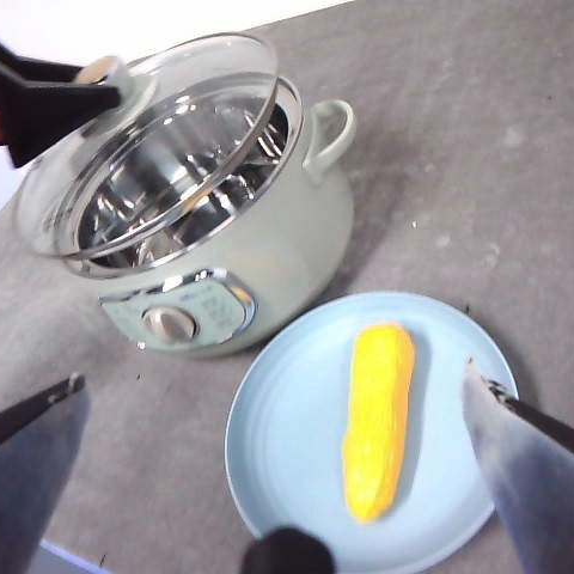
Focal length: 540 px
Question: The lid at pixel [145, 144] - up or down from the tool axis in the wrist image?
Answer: Up

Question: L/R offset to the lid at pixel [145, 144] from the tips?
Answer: 0.127 m left

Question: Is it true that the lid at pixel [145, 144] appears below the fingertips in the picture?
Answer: No

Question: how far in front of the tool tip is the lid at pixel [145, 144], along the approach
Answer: 0.414 m

